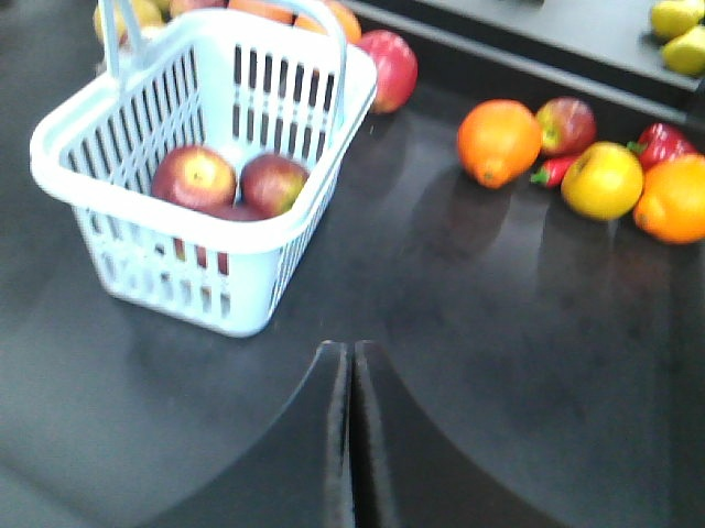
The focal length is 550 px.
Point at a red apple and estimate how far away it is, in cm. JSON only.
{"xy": [390, 52], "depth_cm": 67.8}
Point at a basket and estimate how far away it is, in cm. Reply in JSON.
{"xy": [243, 85], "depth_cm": 56.4}
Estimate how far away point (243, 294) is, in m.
0.414
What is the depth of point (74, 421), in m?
0.396
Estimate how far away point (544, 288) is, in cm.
56.5
